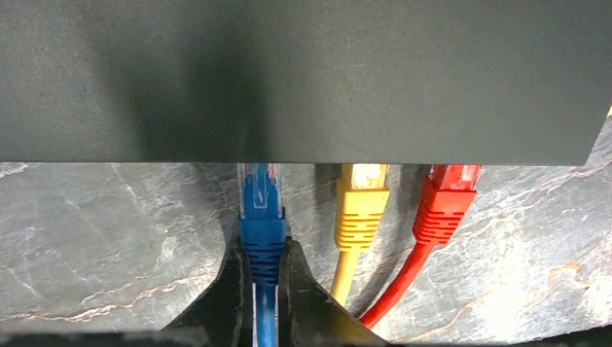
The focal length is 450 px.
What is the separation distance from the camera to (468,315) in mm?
184

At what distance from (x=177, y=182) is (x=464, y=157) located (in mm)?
82

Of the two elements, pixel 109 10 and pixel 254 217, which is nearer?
pixel 109 10

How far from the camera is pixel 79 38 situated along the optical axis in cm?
8.8

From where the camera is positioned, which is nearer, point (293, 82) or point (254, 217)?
point (293, 82)

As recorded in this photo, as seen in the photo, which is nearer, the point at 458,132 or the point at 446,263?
the point at 458,132

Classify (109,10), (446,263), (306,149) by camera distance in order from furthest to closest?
(446,263)
(306,149)
(109,10)

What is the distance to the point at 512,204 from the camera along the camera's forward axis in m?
0.161

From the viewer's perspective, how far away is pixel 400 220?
0.509 ft

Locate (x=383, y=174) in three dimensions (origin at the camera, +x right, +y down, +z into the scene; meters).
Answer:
(0.021, 0.000, 0.125)

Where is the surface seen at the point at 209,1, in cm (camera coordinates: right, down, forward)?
(-1.9, -3.4, 9.0)

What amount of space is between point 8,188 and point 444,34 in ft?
0.411

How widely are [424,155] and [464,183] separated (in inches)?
0.98

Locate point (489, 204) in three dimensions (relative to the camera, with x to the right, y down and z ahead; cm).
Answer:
(6.3, 1.1, 15.9)

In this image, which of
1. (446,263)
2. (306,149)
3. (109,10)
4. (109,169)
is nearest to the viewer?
(109,10)

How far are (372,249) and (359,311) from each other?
0.097 feet

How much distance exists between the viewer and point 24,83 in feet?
0.295

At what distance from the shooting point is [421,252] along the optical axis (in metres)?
0.148

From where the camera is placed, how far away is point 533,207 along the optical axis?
0.163 metres

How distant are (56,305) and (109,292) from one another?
0.063 feet

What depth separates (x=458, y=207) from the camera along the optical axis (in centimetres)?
13.6

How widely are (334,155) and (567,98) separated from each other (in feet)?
0.189

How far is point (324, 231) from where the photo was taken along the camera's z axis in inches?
5.96
